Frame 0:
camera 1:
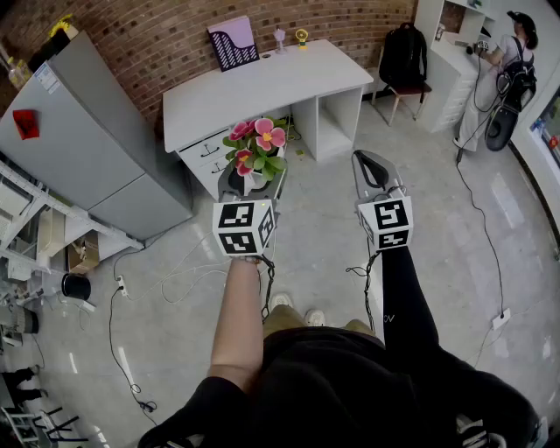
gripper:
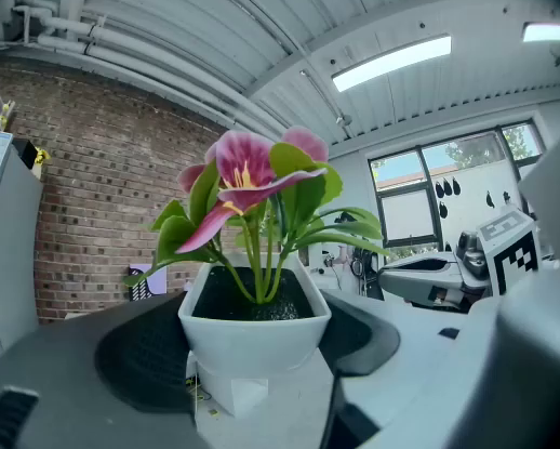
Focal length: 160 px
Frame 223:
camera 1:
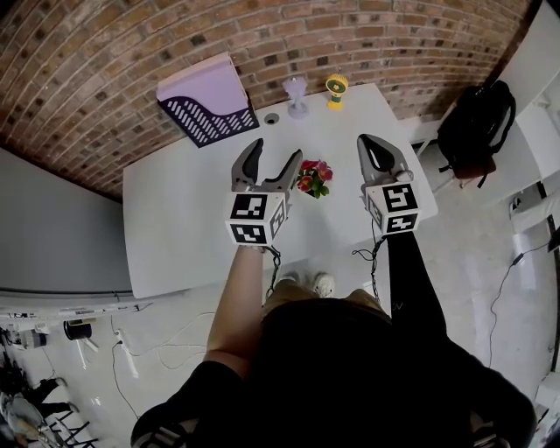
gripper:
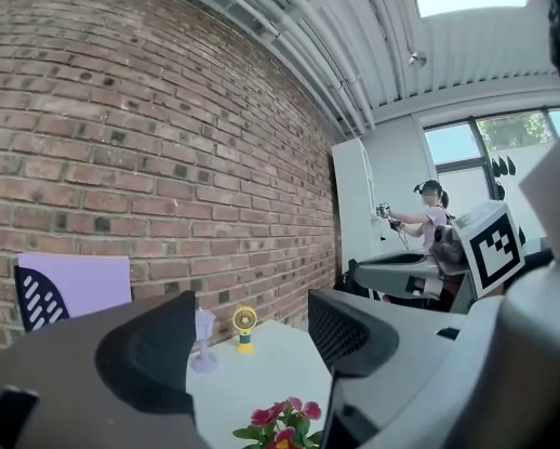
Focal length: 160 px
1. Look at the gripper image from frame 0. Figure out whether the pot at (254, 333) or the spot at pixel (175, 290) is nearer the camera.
Going with the pot at (254, 333).
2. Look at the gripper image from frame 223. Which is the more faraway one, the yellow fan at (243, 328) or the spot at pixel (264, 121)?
The spot at pixel (264, 121) is the farther one.
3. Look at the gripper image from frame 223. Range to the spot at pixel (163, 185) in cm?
It's roughly 38.6 centimetres from the lens.
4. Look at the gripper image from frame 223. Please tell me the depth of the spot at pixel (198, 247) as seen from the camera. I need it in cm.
I'd say 47.1 centimetres.
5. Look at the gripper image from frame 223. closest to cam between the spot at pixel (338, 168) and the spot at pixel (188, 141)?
The spot at pixel (188, 141) is nearer.
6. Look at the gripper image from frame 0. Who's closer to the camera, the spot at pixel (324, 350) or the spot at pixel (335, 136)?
The spot at pixel (324, 350) is the nearer one.
